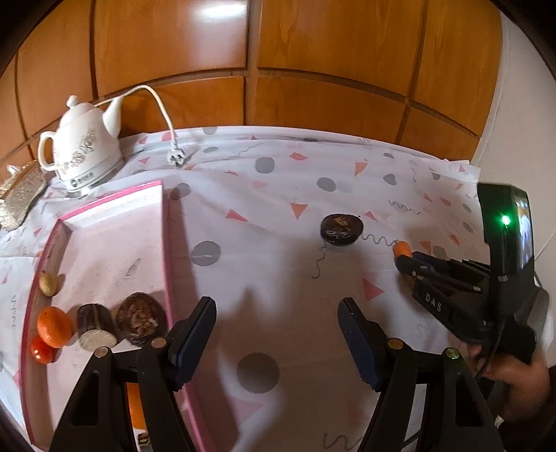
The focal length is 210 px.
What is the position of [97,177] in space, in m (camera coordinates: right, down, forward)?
(-0.330, -0.120, 0.278)

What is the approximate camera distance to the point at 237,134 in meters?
0.39

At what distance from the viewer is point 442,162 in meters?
0.43

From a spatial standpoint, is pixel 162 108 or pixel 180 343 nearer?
pixel 180 343

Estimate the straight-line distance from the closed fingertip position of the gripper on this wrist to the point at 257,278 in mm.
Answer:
58

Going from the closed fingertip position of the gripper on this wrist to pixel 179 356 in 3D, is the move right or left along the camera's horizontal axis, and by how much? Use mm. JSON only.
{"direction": "left", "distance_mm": 37}

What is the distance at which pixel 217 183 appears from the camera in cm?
27.3

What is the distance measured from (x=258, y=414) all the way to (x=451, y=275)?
0.693 ft

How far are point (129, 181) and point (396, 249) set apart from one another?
1.247 feet

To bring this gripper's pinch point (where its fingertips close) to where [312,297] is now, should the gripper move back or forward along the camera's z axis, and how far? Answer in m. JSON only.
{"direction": "forward", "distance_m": 0.049}

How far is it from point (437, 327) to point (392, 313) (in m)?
0.06

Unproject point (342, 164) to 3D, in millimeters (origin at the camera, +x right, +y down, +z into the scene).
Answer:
(110, -129, 325)

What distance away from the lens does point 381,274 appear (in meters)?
0.20

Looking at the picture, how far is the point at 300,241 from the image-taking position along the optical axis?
22.6 cm

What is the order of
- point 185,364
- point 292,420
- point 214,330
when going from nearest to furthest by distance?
point 185,364 < point 292,420 < point 214,330

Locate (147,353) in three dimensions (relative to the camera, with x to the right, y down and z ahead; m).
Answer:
(-0.050, 0.043, 0.063)

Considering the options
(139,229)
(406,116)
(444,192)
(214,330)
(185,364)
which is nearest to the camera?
(185,364)

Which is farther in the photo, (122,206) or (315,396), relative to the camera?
(122,206)

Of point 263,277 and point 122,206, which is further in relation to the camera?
point 122,206

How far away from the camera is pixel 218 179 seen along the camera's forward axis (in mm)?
278

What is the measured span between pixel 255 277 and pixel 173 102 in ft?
1.36

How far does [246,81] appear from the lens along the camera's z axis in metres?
0.34

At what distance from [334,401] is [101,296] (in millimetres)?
221

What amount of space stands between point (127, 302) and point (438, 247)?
0.36 meters

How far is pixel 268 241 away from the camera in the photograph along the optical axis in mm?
221

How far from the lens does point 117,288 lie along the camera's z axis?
0.521ft

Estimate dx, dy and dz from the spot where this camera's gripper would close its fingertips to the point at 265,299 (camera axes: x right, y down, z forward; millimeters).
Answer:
(-8, 13, 42)
